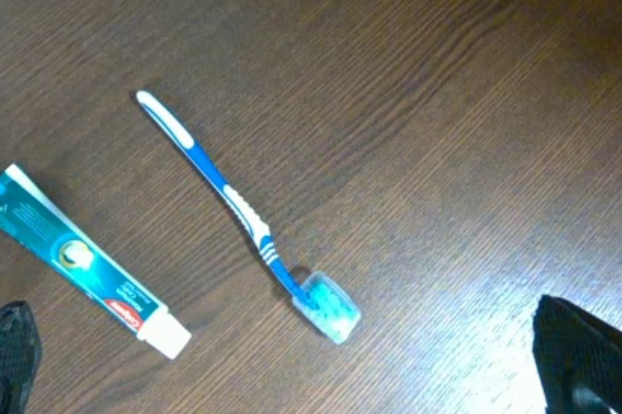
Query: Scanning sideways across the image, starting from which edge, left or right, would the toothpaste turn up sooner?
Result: Left.
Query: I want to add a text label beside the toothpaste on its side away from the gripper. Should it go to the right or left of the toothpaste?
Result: Left.
